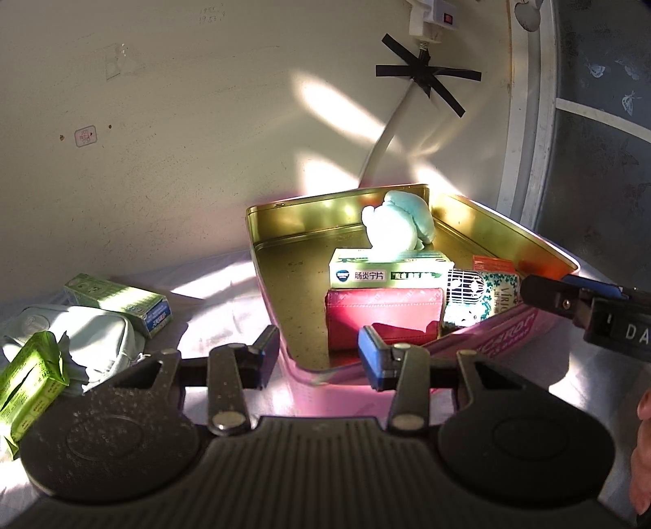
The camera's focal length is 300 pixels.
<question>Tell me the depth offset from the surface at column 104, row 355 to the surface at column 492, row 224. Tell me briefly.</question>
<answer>About 143 mm further away.</answer>
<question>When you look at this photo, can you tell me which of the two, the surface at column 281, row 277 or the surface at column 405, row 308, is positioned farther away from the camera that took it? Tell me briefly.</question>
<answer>The surface at column 281, row 277.</answer>
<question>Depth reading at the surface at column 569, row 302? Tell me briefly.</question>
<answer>119 mm.</answer>
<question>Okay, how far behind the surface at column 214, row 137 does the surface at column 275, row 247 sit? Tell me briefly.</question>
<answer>My estimate is 73 mm.</answer>
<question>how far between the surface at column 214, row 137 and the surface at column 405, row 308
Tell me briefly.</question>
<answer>My estimate is 309 mm.</answer>
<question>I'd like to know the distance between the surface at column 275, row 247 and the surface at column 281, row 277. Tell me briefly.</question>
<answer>That's roughly 77 mm.</answer>
